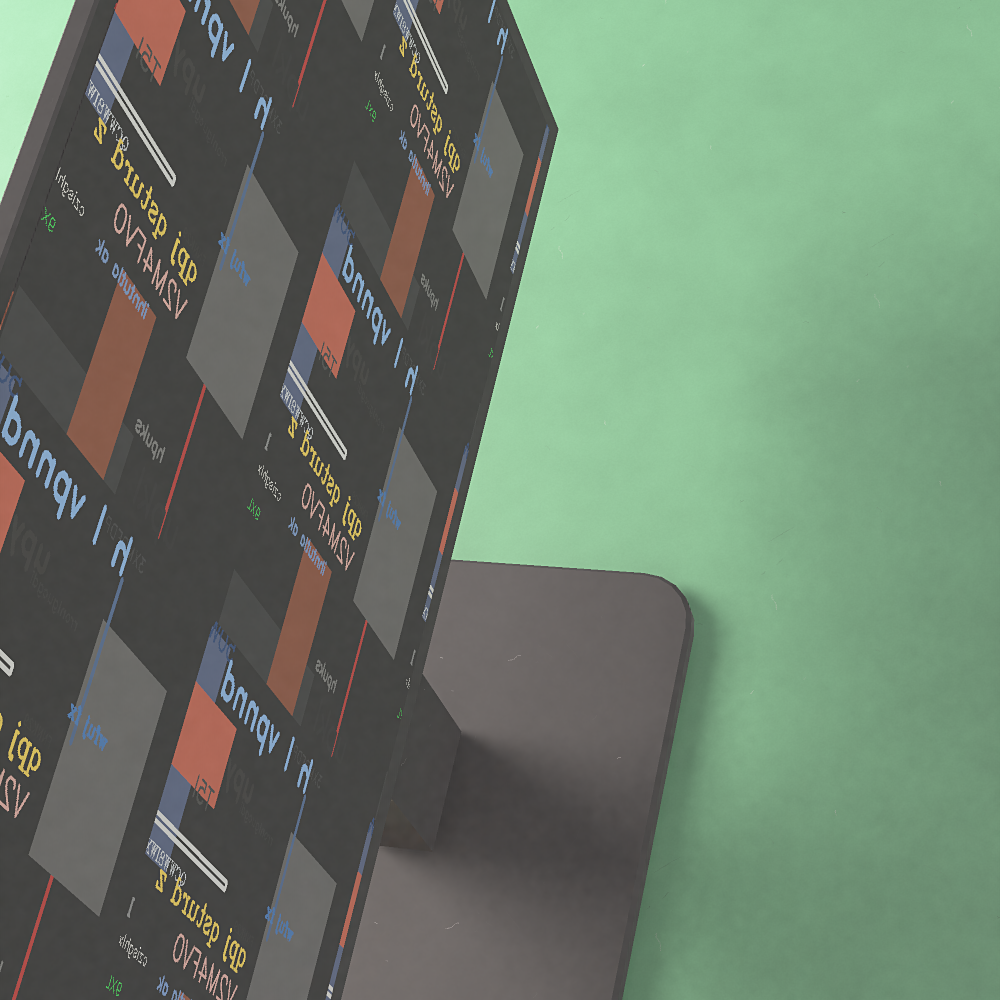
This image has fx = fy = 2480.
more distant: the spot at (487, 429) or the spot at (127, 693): the spot at (487, 429)
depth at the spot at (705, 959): 987 mm
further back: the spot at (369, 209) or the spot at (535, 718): the spot at (535, 718)
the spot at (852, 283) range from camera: 1129 mm
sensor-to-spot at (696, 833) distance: 1015 mm
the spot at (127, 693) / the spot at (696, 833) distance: 338 mm
